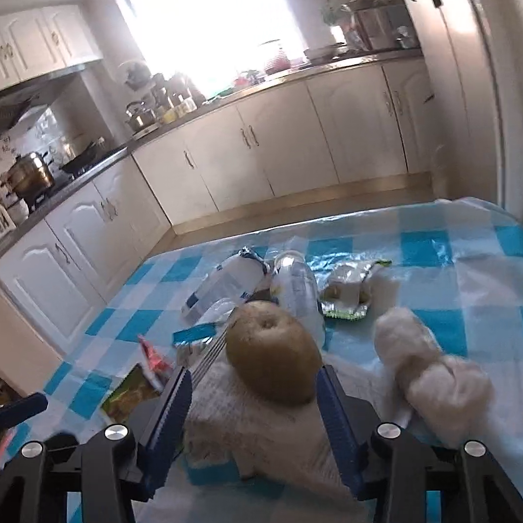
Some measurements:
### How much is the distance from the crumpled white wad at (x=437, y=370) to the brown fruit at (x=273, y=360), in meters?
roughly 0.098 m

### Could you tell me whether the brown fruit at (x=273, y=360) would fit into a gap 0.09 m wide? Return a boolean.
true

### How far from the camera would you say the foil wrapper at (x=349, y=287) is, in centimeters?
roughly 26.2 cm

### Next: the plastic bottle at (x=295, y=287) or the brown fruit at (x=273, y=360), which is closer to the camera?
the brown fruit

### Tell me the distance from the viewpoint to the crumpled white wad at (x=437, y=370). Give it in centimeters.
roughly 14.9 cm

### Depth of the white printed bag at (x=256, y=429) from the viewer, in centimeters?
roughly 15.7 cm

